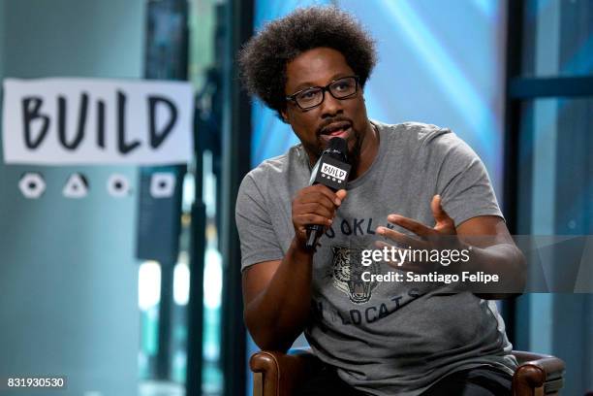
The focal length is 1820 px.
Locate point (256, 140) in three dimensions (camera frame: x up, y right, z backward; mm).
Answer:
(223, -155, -7027)

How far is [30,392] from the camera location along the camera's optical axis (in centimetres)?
684

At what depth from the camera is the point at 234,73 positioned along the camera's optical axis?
711 cm

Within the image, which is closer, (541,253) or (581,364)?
(541,253)

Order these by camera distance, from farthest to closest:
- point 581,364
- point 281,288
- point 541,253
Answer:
point 581,364 > point 281,288 > point 541,253

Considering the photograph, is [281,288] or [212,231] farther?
[212,231]

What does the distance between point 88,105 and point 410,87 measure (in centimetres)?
124

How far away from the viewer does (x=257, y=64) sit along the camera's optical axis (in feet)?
14.5

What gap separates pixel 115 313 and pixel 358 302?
3283 millimetres

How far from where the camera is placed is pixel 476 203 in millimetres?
3787

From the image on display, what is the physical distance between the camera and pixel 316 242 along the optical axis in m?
3.61

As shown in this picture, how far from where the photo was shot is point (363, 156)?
413 centimetres

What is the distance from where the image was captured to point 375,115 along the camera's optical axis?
700 cm

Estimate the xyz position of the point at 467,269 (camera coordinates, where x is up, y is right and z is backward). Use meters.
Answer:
(-0.12, 0.30, -3.16)

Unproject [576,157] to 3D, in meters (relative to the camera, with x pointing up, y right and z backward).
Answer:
(0.16, 1.08, -7.06)

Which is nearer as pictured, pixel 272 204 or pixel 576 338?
pixel 272 204

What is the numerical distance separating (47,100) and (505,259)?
3.88m

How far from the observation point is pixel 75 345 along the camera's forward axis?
7020mm

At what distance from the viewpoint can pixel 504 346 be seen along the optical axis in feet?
13.4

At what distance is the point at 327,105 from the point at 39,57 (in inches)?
123

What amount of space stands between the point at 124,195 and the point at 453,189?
3330 millimetres

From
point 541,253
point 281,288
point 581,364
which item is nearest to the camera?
point 541,253

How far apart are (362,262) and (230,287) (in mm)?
3623
